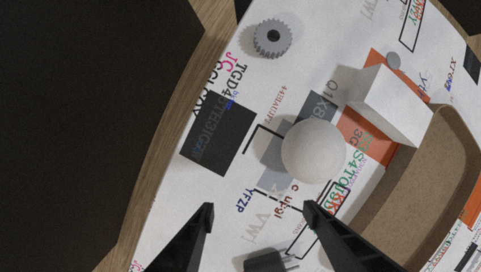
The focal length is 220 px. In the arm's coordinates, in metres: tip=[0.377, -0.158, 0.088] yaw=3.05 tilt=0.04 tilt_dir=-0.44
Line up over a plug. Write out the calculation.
Plug: at (268, 263)
Where the gripper would land: (254, 163)
Error right in the picture ≈ 0.016 m
Error up in the picture ≈ -0.107 m
Picture right, in the arm's axes = (cos(yaw), sin(yaw)) = (cos(3.05), sin(3.05)) = (-0.996, 0.091)
Picture up, in the arm's axes = (-sin(yaw), cos(yaw)) = (-0.091, -0.996)
Move = error right * picture right + error up * picture up = 0.016 * (-0.996, 0.091) + (-0.107) * (-0.091, -0.996) = (-0.006, 0.108) m
New position = tip + move = (0.377, -0.158) + (-0.006, 0.108) = (0.371, -0.050) m
Length of the move = sqrt((-0.006)^2 + 0.108^2) = 0.108 m
Lined up already (within 0.02 m)? 0.108 >= 0.02, so no
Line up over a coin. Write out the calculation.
Coin: at (393, 60)
Where the gripper would land: (254, 163)
Error right in the picture ≈ 0.156 m
Error up in the picture ≈ 0.111 m
Picture right, in the arm's axes = (cos(yaw), sin(yaw)) = (cos(3.05), sin(3.05)) = (-0.996, 0.091)
Picture up, in the arm's axes = (-sin(yaw), cos(yaw)) = (-0.091, -0.996)
Move = error right * picture right + error up * picture up = 0.156 * (-0.996, 0.091) + 0.111 * (-0.091, -0.996) = (-0.165, -0.096) m
New position = tip + move = (0.377, -0.158) + (-0.165, -0.096) = (0.212, -0.254) m
Length of the move = sqrt((-0.165)^2 + (-0.096)^2) = 0.191 m
Lined up already (within 0.02 m)? 0.191 >= 0.02, so no
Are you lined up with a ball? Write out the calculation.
Ball: at (313, 151)
Where the gripper would land: (254, 163)
Error right in the picture ≈ 0.042 m
Error up in the picture ≈ 0.023 m
Picture right, in the arm's axes = (cos(yaw), sin(yaw)) = (cos(3.05), sin(3.05)) = (-0.996, 0.091)
Picture up, in the arm's axes = (-sin(yaw), cos(yaw)) = (-0.091, -0.996)
Move = error right * picture right + error up * picture up = 0.042 * (-0.996, 0.091) + 0.023 * (-0.091, -0.996) = (-0.044, -0.019) m
New position = tip + move = (0.377, -0.158) + (-0.044, -0.019) = (0.333, -0.177) m
Length of the move = sqrt((-0.044)^2 + (-0.019)^2) = 0.048 m
Lined up (within 0.02 m)? 0.048 >= 0.02, so no
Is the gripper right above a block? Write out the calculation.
Block: at (389, 105)
Where the gripper would land: (254, 163)
Error right in the picture ≈ 0.117 m
Error up in the picture ≈ 0.060 m
Picture right, in the arm's axes = (cos(yaw), sin(yaw)) = (cos(3.05), sin(3.05)) = (-0.996, 0.091)
Picture up, in the arm's axes = (-sin(yaw), cos(yaw)) = (-0.091, -0.996)
Move = error right * picture right + error up * picture up = 0.117 * (-0.996, 0.091) + 0.060 * (-0.091, -0.996) = (-0.122, -0.049) m
New position = tip + move = (0.377, -0.158) + (-0.122, -0.049) = (0.255, -0.207) m
Length of the move = sqrt((-0.122)^2 + (-0.049)^2) = 0.131 m
Lined up (within 0.02 m)? 0.131 >= 0.02, so no
